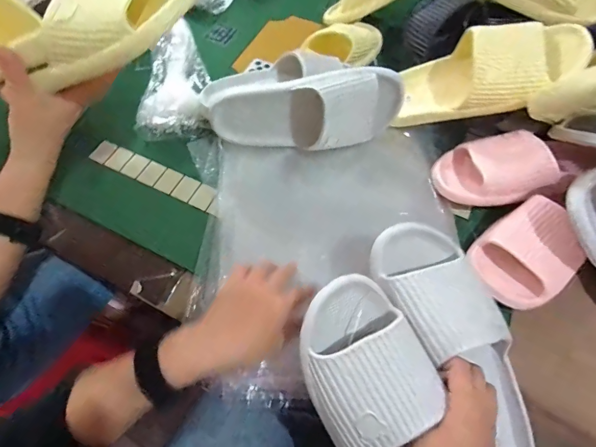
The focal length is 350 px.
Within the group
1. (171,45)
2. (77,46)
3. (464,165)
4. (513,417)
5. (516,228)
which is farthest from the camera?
(171,45)

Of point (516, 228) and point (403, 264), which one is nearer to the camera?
point (403, 264)

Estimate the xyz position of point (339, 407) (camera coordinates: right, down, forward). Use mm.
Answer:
(34, 156, 300)

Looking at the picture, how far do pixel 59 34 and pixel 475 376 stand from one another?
1.527 ft

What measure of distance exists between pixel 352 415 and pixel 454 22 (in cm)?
53.2

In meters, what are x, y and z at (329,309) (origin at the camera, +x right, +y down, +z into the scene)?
(0.029, 0.081, 0.332)

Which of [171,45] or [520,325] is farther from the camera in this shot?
[171,45]

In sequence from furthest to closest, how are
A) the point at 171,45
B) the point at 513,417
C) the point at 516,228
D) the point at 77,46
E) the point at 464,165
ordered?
1. the point at 171,45
2. the point at 464,165
3. the point at 516,228
4. the point at 513,417
5. the point at 77,46

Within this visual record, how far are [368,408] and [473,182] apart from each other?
34.2cm

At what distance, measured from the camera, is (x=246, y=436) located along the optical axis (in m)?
0.433

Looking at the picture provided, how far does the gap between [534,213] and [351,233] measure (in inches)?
8.54

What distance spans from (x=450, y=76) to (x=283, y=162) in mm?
267

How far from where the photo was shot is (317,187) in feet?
1.619

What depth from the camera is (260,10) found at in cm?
72.3

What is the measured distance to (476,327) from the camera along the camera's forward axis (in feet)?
1.063

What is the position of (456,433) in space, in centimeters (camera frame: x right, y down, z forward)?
(12.6, 16.7, 28.5)

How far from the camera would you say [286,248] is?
1.521 ft

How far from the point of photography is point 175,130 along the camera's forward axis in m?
0.546

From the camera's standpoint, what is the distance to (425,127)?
53.5cm

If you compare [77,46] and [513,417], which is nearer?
[77,46]

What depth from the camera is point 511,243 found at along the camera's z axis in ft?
1.423

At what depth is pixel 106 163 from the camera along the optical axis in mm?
524

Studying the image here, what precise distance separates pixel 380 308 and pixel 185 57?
0.529 meters
